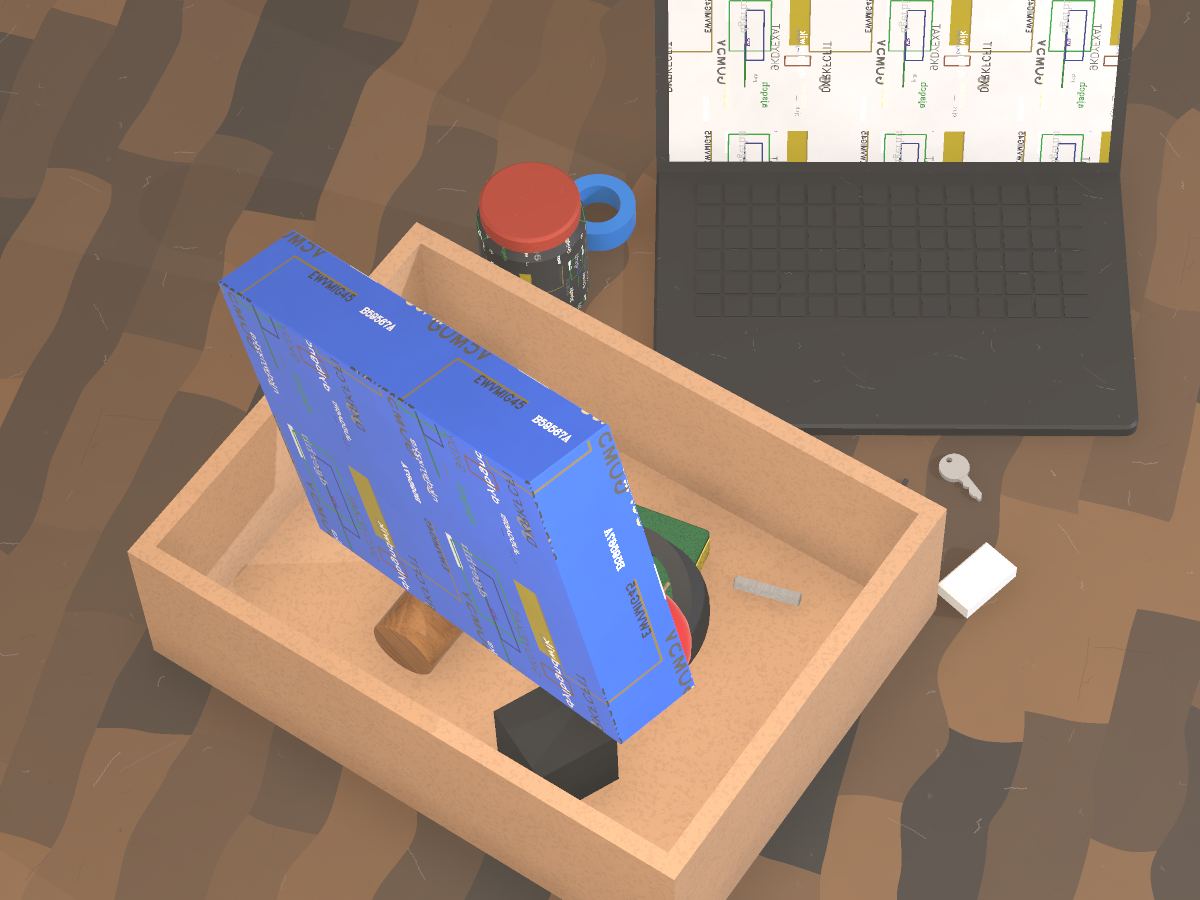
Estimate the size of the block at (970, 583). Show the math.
Real span ≈ 4.8 cm
Opposite edges: (949, 603), (1003, 556)
Span in pixels = √((1003 - 949)² + (603 - 556)²) = 72 px
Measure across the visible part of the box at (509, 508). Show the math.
Real span ≈ 33.5 cm
Opposite edges: (228, 307), (675, 628)
Span in pixels = √((675 - 228)² + (628 - 307)²) = 550 px
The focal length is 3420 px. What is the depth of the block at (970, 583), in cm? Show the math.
Distance from the camera = focal length · real span / span in pixels = 3420 · 4.8 / 72 = 228.0 cm
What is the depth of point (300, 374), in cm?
199.1
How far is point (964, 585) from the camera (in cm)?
217.9
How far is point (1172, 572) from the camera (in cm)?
219.6
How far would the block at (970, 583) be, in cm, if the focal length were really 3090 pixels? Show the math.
Distance from the camera = focal length · real span / span in pixels = 3090 · 4.8 / 72 = 206.0 cm
